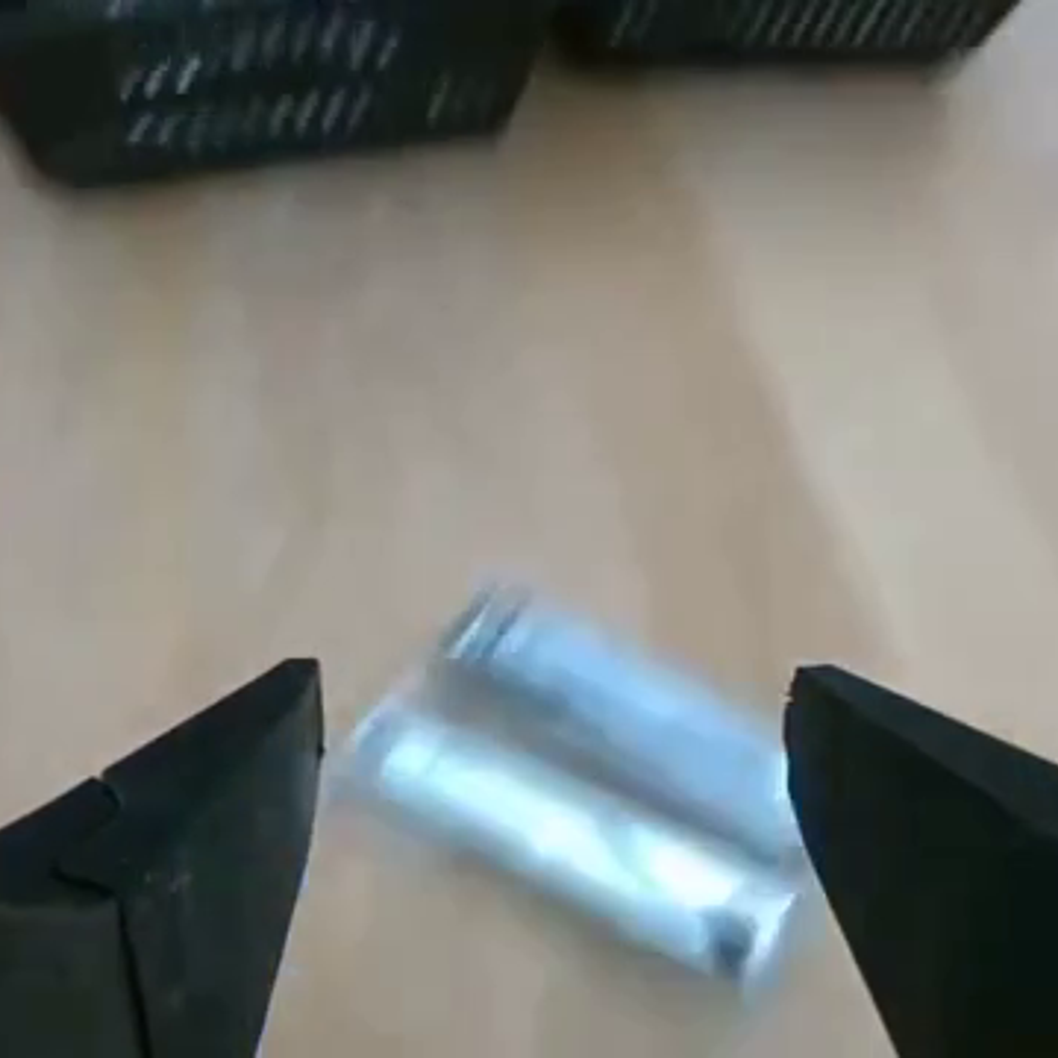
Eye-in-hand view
the silvery tube seen at (565, 789) aperture needed ... 5 cm
length of the silvery tube seen at (565, 789) ... 8 cm
